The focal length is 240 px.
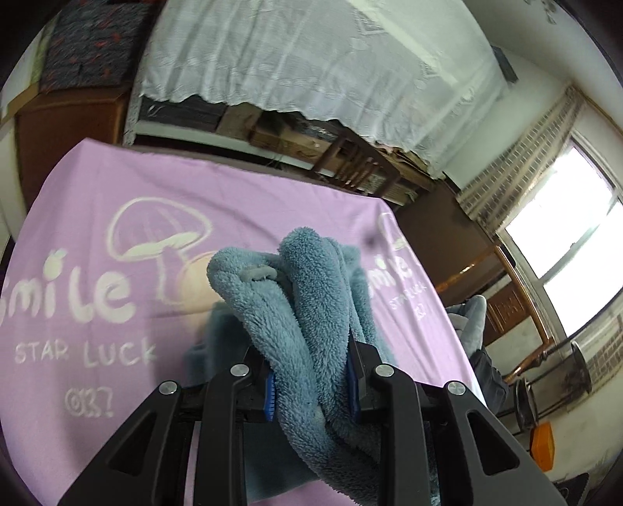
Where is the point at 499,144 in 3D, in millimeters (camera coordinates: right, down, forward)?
(1261, -808, 1091)

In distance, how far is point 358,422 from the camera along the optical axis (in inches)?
2.65

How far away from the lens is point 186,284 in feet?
0.854

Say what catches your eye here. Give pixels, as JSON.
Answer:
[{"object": "purple-clothed tabletop", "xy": [97, 202]}]

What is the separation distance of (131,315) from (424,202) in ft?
5.837

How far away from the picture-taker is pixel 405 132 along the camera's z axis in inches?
43.68

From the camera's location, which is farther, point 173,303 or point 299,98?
point 299,98

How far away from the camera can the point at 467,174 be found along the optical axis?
132.0 centimetres

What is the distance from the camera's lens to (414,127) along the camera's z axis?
109.1cm

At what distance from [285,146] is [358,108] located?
0.403 metres

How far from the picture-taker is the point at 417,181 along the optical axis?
1.419 meters

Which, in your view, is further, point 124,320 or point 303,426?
point 124,320

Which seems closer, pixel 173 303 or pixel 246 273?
pixel 246 273

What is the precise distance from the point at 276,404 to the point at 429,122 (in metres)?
1.484

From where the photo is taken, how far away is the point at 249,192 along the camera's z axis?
1.404ft

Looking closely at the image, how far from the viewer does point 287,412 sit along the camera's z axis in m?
0.077

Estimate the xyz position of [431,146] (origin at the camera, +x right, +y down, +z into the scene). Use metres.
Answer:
(0.731, -0.718, 1.212)

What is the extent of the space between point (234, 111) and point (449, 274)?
1553 mm
